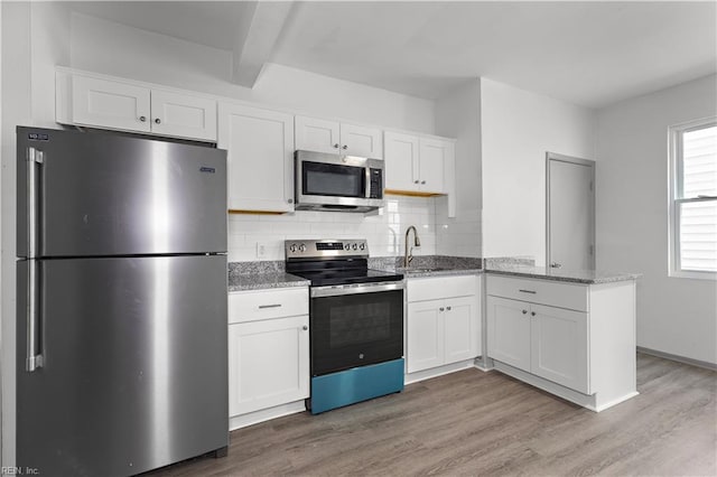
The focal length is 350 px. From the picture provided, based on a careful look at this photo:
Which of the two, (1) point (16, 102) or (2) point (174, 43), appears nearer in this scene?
(1) point (16, 102)

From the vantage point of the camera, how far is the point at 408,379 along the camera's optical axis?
9.51 feet

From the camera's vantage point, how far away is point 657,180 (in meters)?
3.56

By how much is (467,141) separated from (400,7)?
1.46m

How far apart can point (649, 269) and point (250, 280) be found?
3890mm

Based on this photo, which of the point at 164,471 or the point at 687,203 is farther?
the point at 687,203

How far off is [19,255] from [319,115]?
1998 mm

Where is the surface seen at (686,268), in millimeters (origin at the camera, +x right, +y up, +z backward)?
(3130, -284, -3391)

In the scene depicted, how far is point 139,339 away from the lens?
1.70m

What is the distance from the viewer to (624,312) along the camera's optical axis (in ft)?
8.42

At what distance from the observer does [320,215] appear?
10.2ft

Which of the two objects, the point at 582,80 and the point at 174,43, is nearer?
the point at 174,43

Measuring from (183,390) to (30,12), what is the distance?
2048 mm

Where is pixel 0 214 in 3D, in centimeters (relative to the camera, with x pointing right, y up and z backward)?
(-166, 11, -165)

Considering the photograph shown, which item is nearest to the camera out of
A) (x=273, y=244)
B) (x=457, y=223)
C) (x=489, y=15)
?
(x=489, y=15)

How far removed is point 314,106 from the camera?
3162mm

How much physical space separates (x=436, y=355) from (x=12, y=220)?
2.82 metres

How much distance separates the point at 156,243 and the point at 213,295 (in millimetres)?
387

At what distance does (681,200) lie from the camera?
3.40 metres

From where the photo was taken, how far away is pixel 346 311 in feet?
8.13

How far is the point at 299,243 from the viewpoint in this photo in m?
2.97

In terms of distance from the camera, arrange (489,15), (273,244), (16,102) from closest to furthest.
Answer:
(16,102) → (489,15) → (273,244)

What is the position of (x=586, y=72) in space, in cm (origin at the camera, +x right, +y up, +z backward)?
(204, 149, -318)
